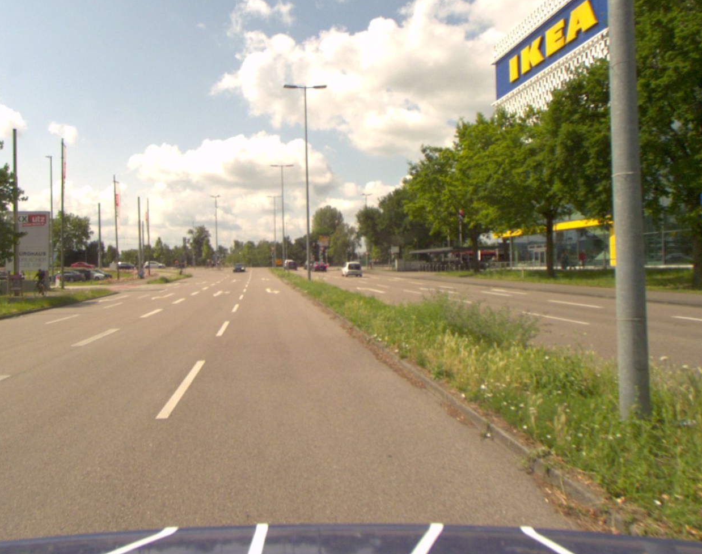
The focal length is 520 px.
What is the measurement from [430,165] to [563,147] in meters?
24.0

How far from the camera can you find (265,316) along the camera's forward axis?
16.3m

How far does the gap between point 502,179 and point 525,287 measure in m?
6.75

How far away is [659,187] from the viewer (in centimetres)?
2783

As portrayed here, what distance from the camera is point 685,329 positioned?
563 inches

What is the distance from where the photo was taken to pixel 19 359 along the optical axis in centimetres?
932

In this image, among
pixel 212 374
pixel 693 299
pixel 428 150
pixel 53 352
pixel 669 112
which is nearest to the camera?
pixel 212 374

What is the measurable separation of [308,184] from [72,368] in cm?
2405

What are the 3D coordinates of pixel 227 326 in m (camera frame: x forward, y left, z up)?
(13.73, 3.50, -1.36)

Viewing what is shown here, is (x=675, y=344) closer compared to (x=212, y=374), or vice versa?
(x=212, y=374)

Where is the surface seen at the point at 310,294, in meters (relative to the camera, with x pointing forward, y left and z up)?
(22.76, 2.04, -0.75)

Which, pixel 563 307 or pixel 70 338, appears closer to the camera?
pixel 70 338

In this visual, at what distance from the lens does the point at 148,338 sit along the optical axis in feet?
38.7

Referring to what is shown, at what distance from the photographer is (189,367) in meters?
8.30

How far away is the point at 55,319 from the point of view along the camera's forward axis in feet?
56.6

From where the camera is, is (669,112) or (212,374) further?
(669,112)

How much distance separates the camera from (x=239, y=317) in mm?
15898

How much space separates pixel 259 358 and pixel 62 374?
338 centimetres

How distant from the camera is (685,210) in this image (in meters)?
27.7

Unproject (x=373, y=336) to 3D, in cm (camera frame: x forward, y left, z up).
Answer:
(1003, -30, -113)

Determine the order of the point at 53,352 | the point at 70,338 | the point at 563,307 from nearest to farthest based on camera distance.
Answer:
the point at 53,352 → the point at 70,338 → the point at 563,307

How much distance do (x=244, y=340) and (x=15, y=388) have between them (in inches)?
198

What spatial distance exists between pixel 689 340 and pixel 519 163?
2509 centimetres
